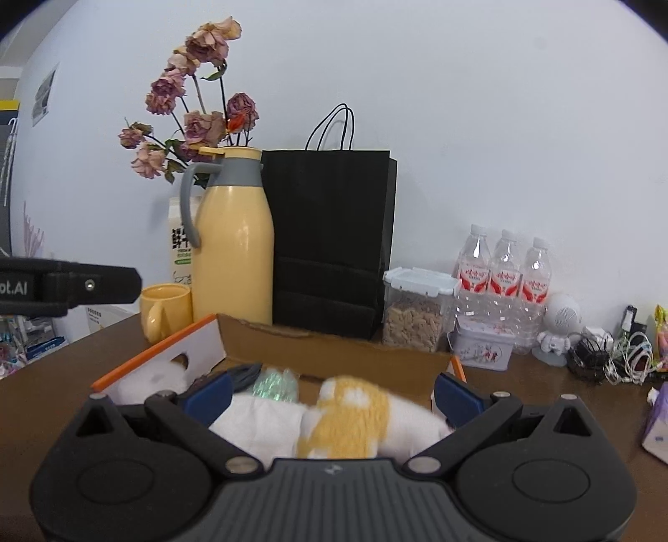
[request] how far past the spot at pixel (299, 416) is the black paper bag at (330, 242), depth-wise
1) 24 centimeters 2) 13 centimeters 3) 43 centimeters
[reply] 1)
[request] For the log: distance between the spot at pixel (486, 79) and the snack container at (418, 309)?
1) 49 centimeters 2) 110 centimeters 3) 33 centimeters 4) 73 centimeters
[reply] 1)
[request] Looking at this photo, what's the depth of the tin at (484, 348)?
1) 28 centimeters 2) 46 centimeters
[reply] 2)
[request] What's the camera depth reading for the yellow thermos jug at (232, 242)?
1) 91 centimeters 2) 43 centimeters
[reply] 2)
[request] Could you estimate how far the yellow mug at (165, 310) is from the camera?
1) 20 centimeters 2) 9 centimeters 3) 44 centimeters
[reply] 3)
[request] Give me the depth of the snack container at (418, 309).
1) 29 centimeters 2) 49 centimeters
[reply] 2)
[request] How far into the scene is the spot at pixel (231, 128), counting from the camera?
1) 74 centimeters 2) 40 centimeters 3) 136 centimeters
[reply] 2)
